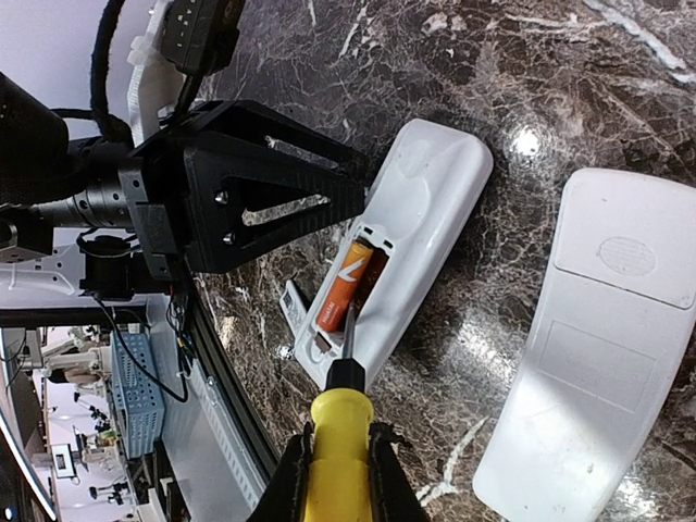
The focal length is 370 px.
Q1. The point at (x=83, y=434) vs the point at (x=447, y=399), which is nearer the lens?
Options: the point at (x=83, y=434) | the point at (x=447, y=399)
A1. the point at (x=447, y=399)

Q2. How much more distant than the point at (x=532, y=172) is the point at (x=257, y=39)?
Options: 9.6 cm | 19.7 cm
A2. 19.7 cm

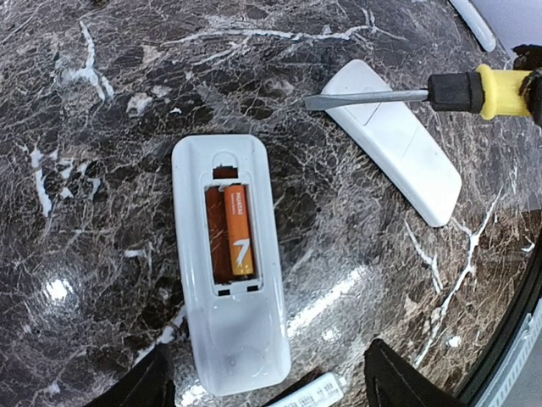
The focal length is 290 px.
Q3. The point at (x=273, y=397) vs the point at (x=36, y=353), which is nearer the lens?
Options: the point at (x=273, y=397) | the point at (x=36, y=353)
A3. the point at (x=36, y=353)

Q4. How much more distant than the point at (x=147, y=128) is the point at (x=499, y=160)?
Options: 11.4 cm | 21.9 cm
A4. 11.4 cm

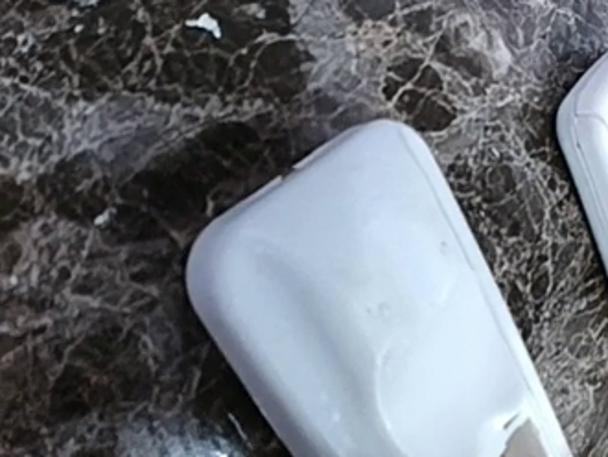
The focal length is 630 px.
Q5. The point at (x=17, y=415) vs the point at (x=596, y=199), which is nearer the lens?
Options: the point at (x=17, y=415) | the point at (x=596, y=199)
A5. the point at (x=17, y=415)

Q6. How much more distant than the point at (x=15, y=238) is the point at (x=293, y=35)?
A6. 2.5 cm

